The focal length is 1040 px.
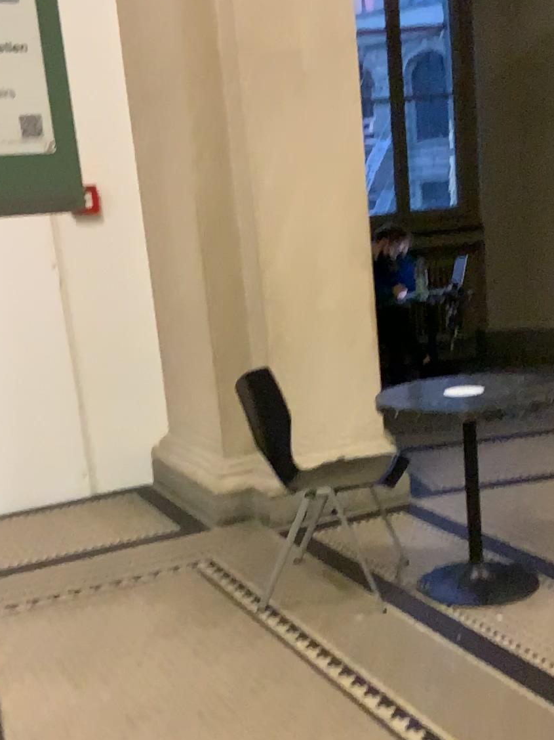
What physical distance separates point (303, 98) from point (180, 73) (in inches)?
20.8

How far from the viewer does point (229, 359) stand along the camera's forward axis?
4816 millimetres

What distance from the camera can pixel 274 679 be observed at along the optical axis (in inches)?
121

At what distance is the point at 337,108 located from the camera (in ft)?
15.1

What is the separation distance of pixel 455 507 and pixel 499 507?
0.19m

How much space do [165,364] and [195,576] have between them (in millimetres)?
1312

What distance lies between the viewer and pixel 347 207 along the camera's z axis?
469 cm

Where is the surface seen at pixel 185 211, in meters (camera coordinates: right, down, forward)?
(-0.40, -0.69, 4.69)

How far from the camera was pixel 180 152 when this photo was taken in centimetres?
463

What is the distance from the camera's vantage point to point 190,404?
16.3ft

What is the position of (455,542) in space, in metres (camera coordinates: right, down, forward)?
(0.71, 0.68, 4.10)

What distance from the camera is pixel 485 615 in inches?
133

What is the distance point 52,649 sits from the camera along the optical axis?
343 centimetres

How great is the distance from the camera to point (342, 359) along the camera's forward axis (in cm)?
475

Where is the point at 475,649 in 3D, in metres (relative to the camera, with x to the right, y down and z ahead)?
(0.61, 0.85, 3.12)

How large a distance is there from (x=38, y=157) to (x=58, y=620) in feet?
8.07
